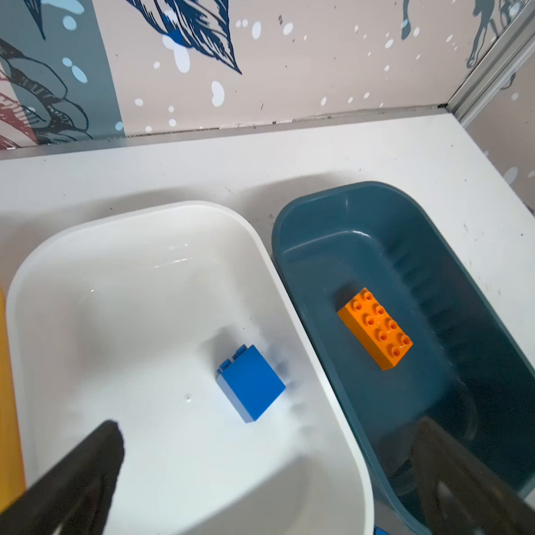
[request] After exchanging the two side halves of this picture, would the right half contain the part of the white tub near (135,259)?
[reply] Yes.
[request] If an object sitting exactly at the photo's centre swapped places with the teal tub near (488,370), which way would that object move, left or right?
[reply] Right.
